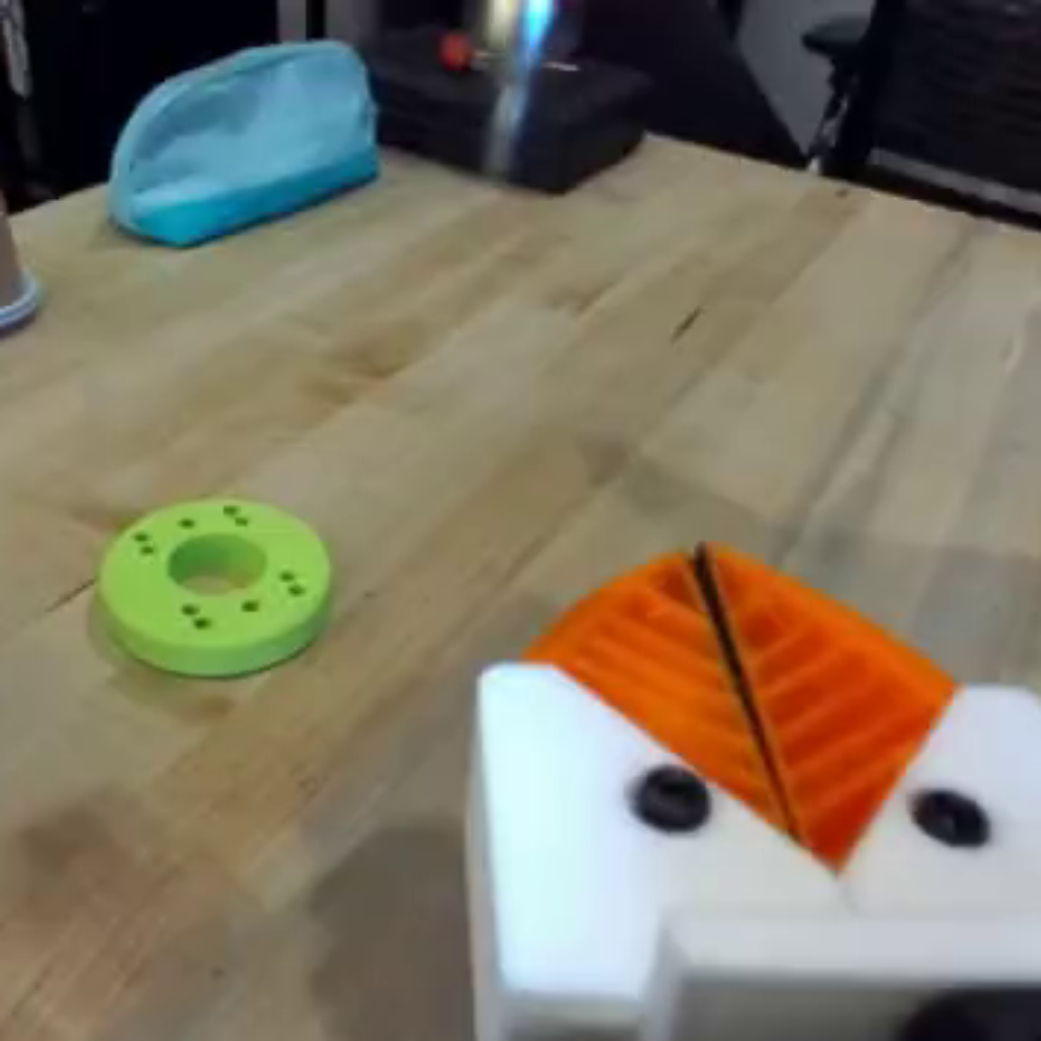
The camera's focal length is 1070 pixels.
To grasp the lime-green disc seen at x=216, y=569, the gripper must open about 87 mm.
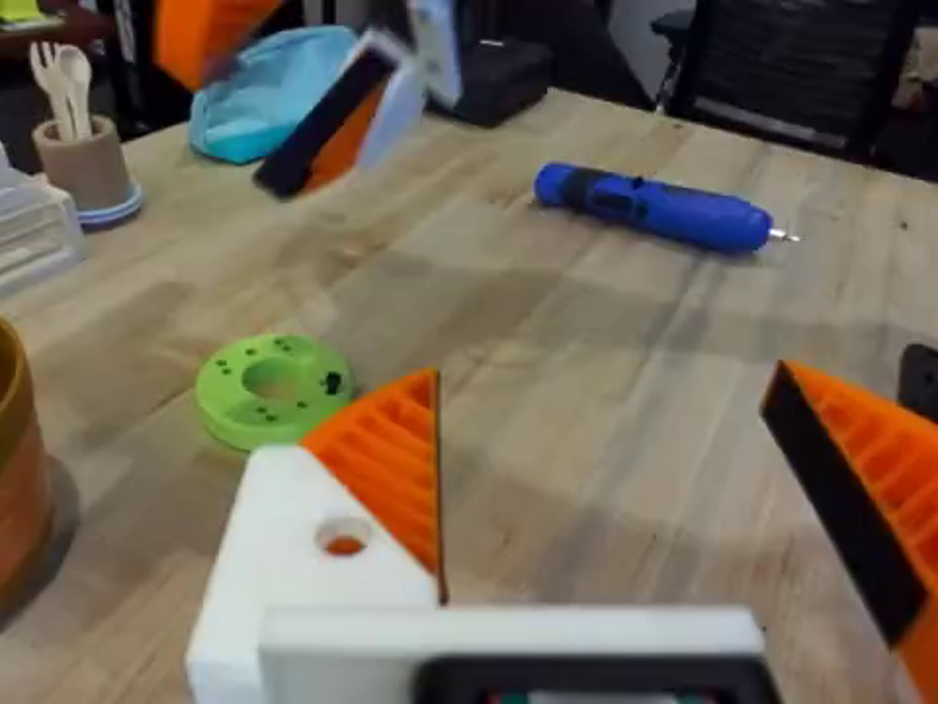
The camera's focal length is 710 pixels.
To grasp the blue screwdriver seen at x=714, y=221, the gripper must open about 42 mm.
